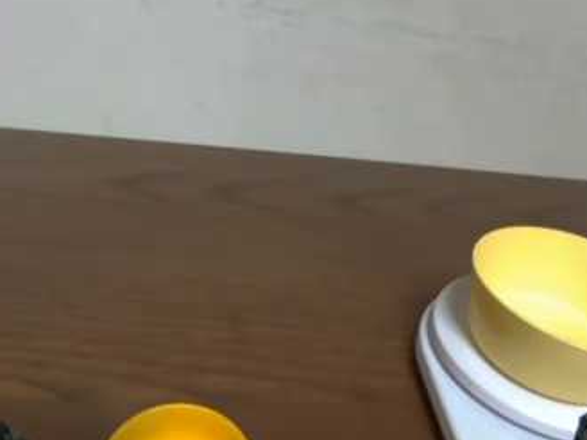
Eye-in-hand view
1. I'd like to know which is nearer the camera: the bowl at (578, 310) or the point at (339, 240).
the bowl at (578, 310)
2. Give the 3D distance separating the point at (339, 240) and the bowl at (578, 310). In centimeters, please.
19.1 cm
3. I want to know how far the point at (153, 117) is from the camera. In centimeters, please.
58.8 cm
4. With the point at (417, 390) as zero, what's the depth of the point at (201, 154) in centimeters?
24.7 cm
